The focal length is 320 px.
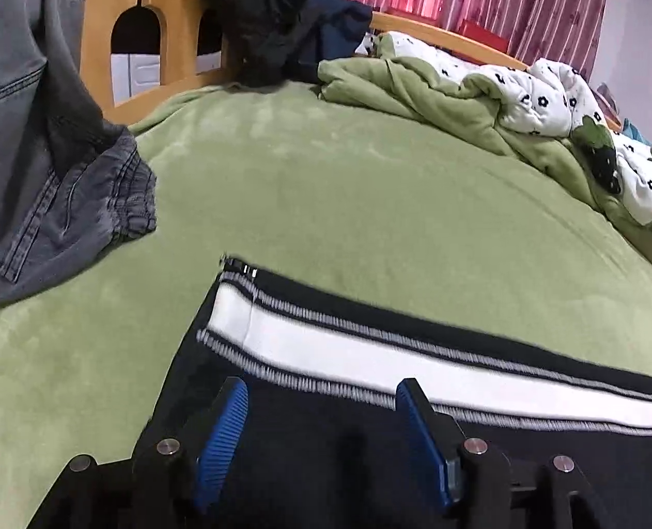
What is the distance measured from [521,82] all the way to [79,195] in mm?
831

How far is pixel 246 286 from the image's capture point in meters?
0.18

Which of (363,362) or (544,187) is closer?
(363,362)

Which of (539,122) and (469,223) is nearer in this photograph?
(469,223)

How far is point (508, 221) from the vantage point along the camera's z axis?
0.38 m

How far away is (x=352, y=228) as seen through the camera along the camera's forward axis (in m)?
0.29

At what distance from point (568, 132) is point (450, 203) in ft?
1.76

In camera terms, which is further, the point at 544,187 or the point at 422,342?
the point at 544,187

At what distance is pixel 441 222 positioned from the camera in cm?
33.5

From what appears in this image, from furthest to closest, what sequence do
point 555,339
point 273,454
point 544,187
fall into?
point 544,187 → point 555,339 → point 273,454

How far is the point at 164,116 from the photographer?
0.44m

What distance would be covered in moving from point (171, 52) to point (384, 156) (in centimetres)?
44.2

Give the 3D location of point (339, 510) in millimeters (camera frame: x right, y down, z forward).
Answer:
(7, 115, 118)

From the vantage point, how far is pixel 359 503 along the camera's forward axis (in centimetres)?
12.1

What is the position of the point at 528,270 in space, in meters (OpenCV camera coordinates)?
(0.225, 0.000, 0.305)

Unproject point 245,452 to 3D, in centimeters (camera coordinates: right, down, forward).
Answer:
(-3.9, 9.0, 13.1)

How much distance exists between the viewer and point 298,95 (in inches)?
26.51

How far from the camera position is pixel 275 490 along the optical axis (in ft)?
0.40

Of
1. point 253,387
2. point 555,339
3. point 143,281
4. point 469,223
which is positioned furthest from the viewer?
point 469,223

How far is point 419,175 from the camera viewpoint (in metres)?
0.42

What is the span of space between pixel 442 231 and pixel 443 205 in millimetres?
60

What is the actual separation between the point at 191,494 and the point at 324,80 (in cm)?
78.3

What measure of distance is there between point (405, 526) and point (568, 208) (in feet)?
2.13
